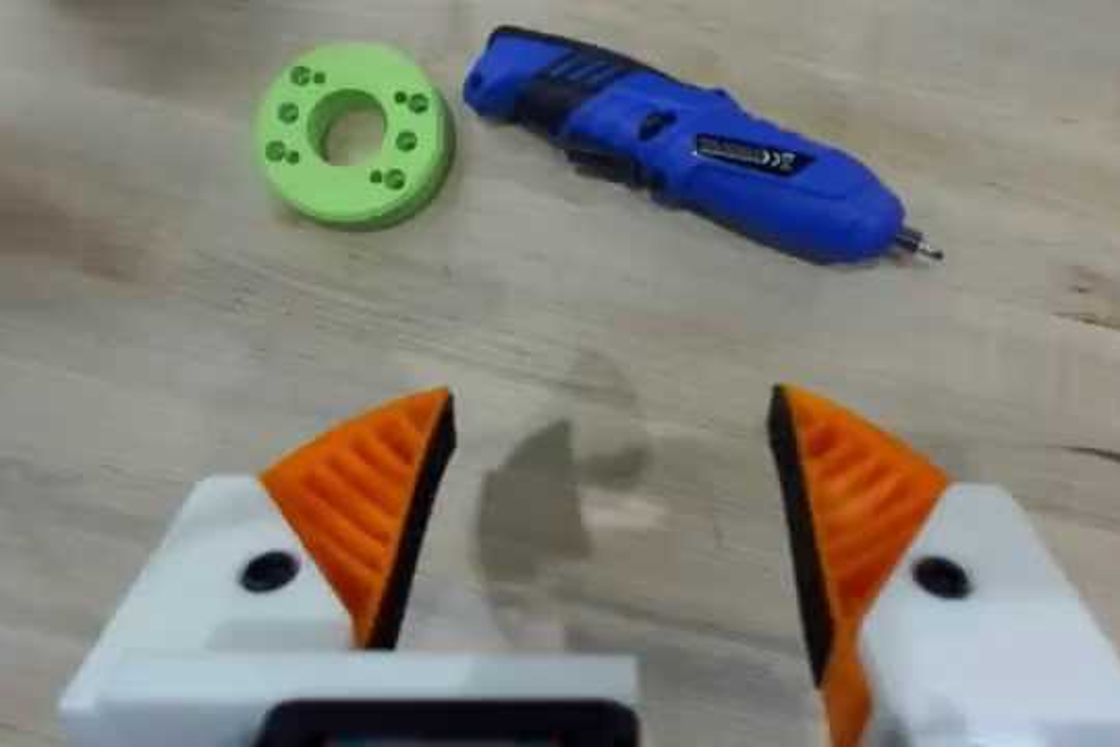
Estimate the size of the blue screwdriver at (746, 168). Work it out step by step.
Physical size ≈ 22.3 cm
Endpoints: (480, 60), (928, 242)
Apparent size = √((928 − 480)² + (242 − 60)²) = 484 px
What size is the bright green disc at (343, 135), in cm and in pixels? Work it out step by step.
Physical size ≈ 9.0 cm
Endpoints: (258, 135), (453, 135)
Apparent size = 453 − 258 = 195 px
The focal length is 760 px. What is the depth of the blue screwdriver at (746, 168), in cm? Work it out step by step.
Depth = focal length × physical size / apparent size = 760 × 22.3 / 484 = 35.0 cm
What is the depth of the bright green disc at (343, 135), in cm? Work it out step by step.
Depth = focal length × physical size / apparent size = 760 × 9.0 / 195 = 35.1 cm
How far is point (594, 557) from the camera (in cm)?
34.5
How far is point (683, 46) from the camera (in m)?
0.375
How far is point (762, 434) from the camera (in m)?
0.350
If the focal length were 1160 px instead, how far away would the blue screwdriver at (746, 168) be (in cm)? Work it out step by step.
Depth = focal length × physical size / apparent size = 1160 × 22.3 / 484 = 53.4 cm
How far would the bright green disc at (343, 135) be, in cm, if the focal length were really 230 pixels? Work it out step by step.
Depth = focal length × physical size / apparent size = 230 × 9.0 / 195 = 10.6 cm
